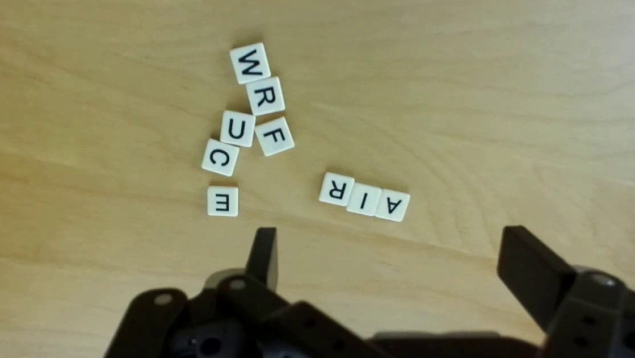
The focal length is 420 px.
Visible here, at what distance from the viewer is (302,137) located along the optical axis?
9.79 inches

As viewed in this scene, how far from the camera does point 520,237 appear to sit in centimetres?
14.6

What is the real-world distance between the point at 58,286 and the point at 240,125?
166 mm

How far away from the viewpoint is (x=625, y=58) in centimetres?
24.5

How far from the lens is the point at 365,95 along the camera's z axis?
0.24m

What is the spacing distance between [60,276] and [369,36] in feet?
0.81

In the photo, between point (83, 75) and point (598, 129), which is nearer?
point (83, 75)

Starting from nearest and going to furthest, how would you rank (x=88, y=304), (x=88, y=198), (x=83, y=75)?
(x=83, y=75), (x=88, y=198), (x=88, y=304)

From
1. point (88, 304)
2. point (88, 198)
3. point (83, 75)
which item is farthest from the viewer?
point (88, 304)

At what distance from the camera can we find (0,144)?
24.1cm

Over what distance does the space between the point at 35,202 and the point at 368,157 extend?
0.674 ft

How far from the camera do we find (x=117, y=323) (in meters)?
0.28

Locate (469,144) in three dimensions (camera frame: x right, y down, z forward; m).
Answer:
(0.093, -0.021, 0.256)

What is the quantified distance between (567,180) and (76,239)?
0.31 m

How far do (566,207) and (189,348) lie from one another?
10.12 inches

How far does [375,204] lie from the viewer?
0.26 metres

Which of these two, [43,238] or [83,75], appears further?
[43,238]

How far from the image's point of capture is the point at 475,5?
0.759 ft

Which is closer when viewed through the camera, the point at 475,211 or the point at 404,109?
the point at 404,109

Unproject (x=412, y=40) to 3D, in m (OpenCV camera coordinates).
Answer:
(0.053, -0.077, 0.235)

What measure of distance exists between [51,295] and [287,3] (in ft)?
0.79

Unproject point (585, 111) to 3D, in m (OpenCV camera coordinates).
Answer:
(0.161, -0.040, 0.254)

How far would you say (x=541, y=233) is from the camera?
0.28 meters
